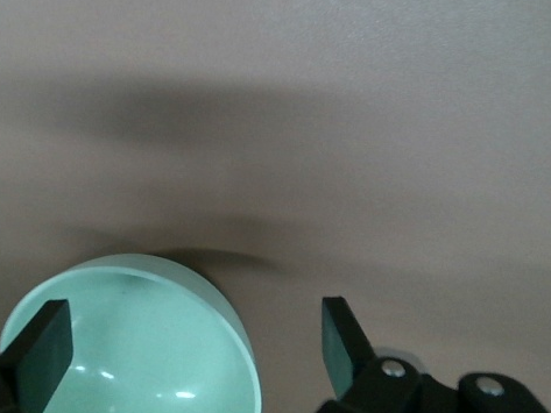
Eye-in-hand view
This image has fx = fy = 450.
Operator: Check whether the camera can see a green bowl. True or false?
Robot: True.
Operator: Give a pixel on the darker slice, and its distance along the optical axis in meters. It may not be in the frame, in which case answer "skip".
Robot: skip
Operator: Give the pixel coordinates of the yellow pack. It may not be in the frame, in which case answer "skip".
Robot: skip
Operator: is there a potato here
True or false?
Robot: False.
